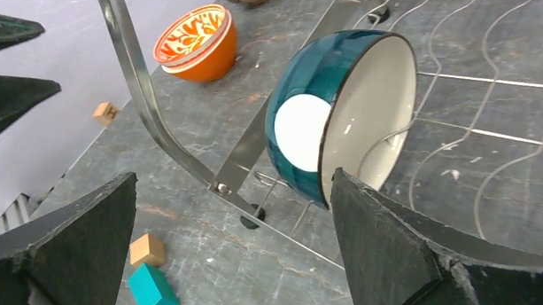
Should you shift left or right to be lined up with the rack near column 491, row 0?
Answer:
right
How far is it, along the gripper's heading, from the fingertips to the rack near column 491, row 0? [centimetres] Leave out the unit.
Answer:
23.9
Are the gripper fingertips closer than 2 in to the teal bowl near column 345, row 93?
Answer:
Nope
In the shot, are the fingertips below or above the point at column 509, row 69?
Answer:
Below
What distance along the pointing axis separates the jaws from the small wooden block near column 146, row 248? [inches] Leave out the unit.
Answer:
2.9
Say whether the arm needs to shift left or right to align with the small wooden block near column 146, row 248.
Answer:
left
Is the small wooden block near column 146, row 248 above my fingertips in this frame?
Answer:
Nope
